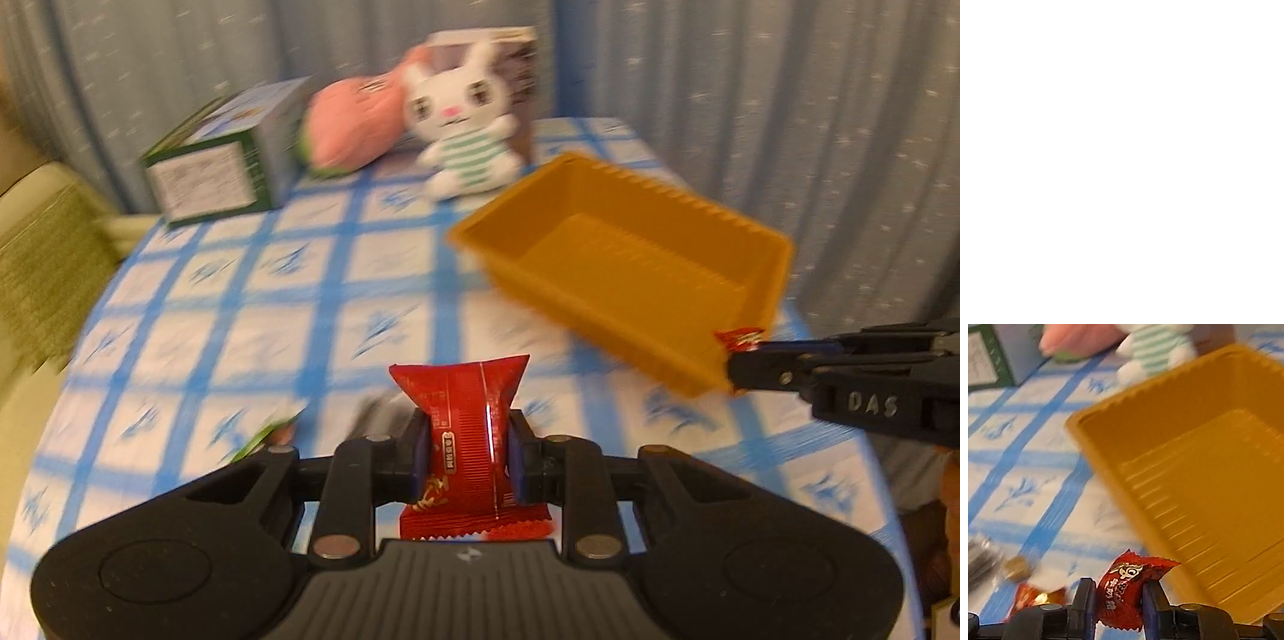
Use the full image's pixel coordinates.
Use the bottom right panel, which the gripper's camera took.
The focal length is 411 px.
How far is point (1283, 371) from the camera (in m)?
0.360
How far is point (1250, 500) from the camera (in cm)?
34.4
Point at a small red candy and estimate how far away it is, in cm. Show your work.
Pixel: (1127, 590)
Opposite edges: (1107, 627), (1148, 556)
Span in the image = √((1148 − 1107)² + (627 − 556)²) = 82 px
Real span ≈ 2.9 cm
Depth = focal length × real span / span in the image = 411 × 2.9 / 82 = 14.5 cm
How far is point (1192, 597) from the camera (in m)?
0.214
